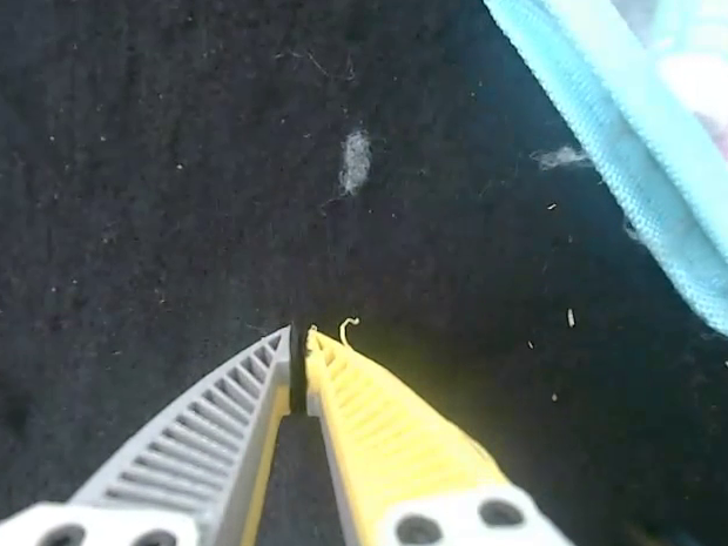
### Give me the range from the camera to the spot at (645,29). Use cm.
The depth is 14.1cm.

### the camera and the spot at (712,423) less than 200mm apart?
Yes.

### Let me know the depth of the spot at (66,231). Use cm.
About 15.2cm from the camera.

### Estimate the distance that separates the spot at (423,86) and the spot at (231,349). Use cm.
roughly 8.8cm

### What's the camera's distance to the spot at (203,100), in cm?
Approximately 15.2cm.

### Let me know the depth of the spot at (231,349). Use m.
Around 0.139m.

